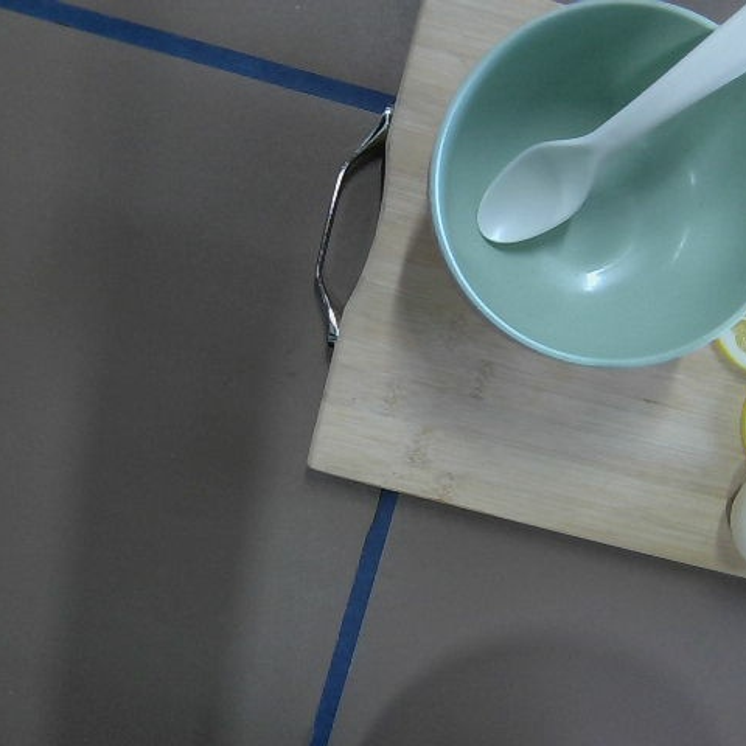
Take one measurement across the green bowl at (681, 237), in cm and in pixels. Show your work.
True size ≈ 13.5 cm
Opposite edges: (488, 55), (744, 311)
Size in the image = √((744 - 488)² + (311 - 55)²) = 362 px
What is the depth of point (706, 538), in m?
0.351
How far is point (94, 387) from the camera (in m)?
0.350
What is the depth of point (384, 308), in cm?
33.9
